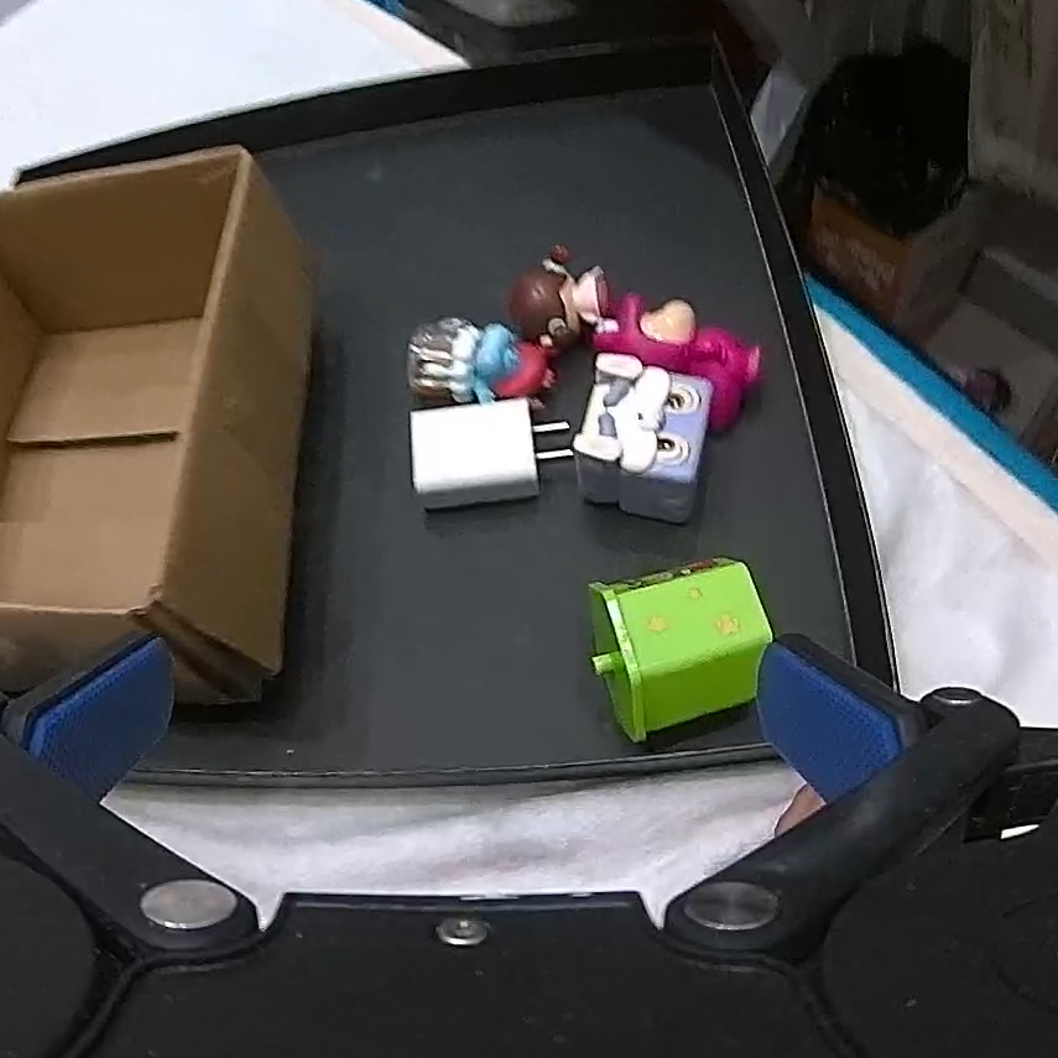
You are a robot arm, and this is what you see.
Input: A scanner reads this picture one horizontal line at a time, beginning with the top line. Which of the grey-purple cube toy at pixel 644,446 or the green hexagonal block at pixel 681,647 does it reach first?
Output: the grey-purple cube toy
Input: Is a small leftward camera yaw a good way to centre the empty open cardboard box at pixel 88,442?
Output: yes
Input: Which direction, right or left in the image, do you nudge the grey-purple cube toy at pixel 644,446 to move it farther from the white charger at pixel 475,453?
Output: right
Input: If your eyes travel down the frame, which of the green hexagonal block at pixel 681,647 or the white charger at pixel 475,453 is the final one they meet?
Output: the green hexagonal block
